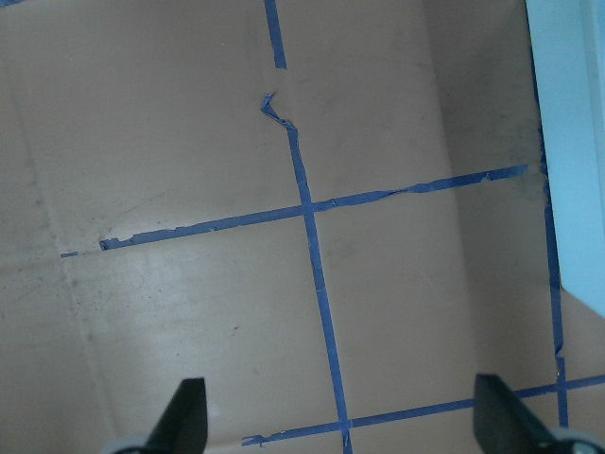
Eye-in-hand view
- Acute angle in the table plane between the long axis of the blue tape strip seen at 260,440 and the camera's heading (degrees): 81
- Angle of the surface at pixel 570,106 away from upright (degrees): 5
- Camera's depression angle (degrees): 80
